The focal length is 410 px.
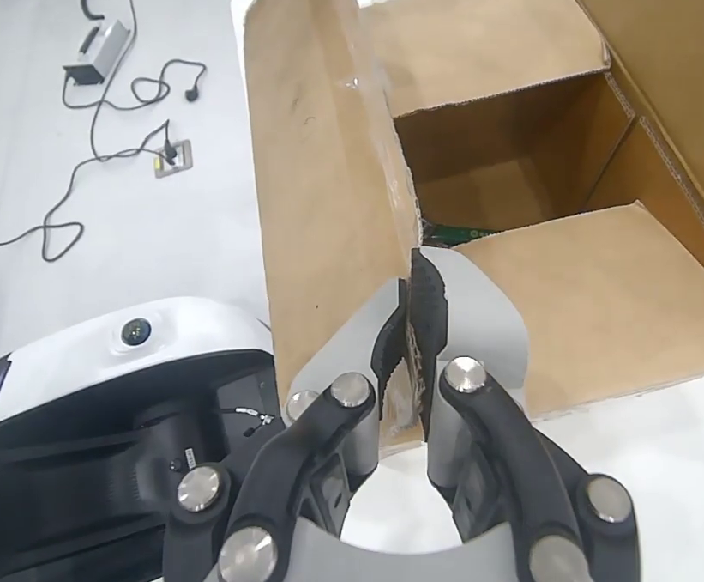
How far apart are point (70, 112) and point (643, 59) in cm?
177.3

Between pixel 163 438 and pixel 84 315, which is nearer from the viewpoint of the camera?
pixel 163 438

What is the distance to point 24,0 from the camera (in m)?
1.825

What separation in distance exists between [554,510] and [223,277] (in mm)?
1135

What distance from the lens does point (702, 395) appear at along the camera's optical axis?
0.945 feet

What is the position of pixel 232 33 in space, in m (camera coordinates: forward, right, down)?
(1.469, -0.429, -0.894)

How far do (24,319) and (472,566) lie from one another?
147.6 cm

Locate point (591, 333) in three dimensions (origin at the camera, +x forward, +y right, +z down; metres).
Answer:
(0.184, 0.113, 0.022)

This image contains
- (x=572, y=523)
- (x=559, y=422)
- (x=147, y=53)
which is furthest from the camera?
(x=147, y=53)

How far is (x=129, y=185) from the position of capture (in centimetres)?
130.7

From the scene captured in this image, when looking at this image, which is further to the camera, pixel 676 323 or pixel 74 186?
pixel 74 186

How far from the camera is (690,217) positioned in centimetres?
19.1

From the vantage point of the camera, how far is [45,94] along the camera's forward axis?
1.548m

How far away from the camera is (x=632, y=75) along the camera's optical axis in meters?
0.217

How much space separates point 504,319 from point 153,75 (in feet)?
5.631

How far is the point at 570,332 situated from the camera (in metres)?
0.186

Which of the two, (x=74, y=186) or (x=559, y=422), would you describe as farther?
(x=74, y=186)

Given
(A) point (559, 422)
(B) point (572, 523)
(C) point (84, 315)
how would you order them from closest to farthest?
(B) point (572, 523) → (A) point (559, 422) → (C) point (84, 315)

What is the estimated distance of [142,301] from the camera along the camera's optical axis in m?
1.153

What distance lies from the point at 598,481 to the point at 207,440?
2.595 ft

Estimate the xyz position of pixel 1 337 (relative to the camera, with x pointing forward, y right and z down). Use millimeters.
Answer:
(1210, -960, 130)

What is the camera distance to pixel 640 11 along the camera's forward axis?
0.665ft

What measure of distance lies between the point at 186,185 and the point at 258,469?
1321 mm
